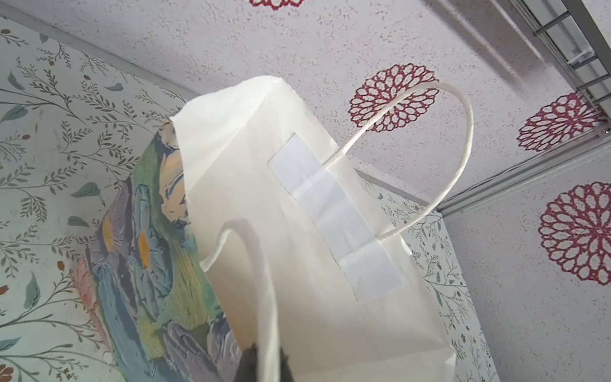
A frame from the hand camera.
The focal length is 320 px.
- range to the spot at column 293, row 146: 25 centimeters
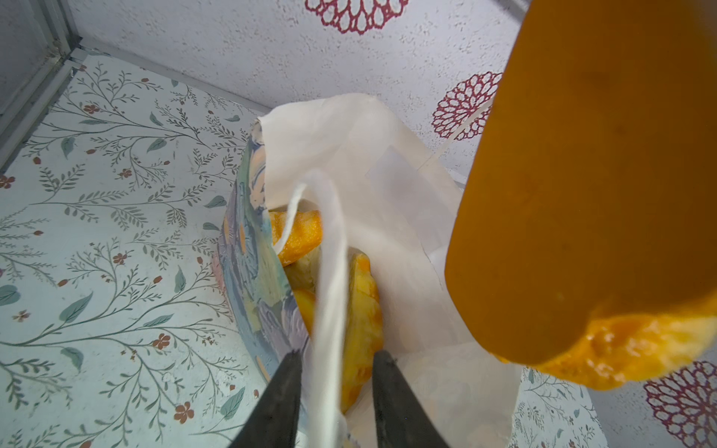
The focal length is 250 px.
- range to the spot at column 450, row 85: 51 centimeters
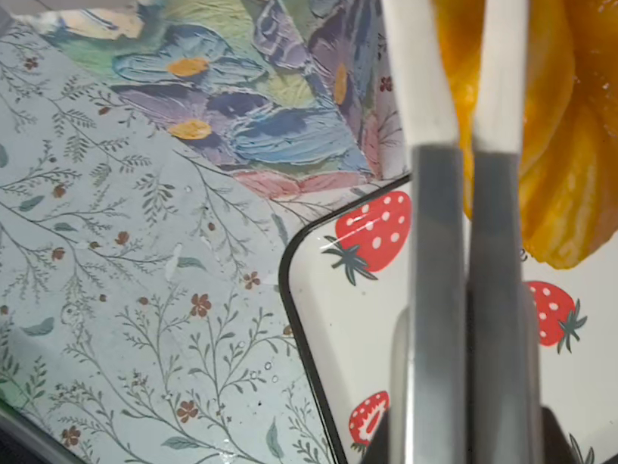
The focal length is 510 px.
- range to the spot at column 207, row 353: 49 centimeters
